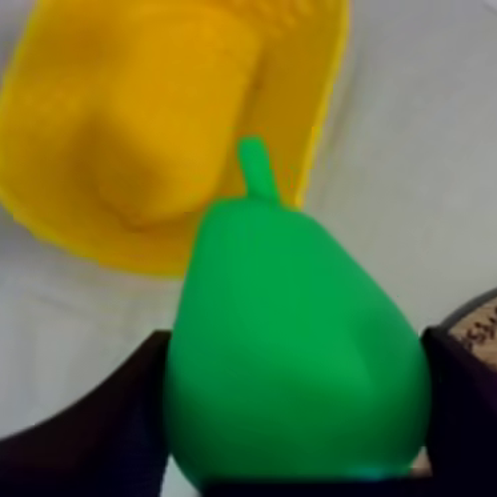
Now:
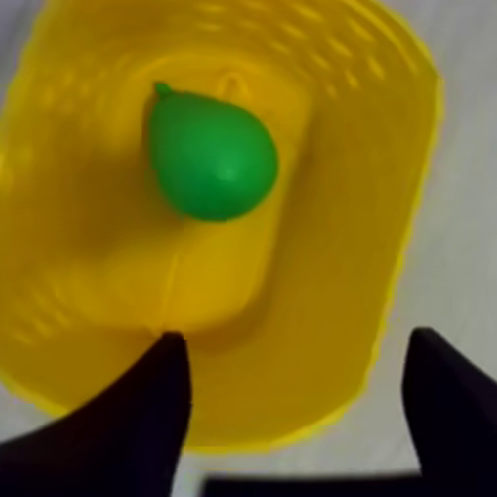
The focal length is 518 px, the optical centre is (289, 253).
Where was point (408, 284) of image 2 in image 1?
[339, 194]
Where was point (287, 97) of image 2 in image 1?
[243, 39]
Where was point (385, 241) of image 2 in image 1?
[303, 124]
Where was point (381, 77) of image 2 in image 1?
[310, 14]
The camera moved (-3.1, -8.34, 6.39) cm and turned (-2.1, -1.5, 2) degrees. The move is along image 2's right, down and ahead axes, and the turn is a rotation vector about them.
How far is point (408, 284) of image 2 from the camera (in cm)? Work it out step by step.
Same point in image 1: (339, 194)
Lens distortion: small
Corrected for the turn = (339, 194) rotated by (2.1, 1.5, -2) degrees = (351, 173)
Shift in y = 173 - 284 = -111 px
Pixels from centre = 173 - 253 = -80 px
Depth = (focal length × move down - pixels from centre × move ahead) / shift = (518 × (-8.34) - (-80) × 6.39) / (-111) = (-4320.12 - (-511.2)) / (-111) = -3808.92 / (-111) = 34.3 cm
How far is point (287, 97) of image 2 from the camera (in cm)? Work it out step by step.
Same point in image 1: (243, 39)
Lens distortion: too large to triangulate
Depth ≈ 30.7 cm
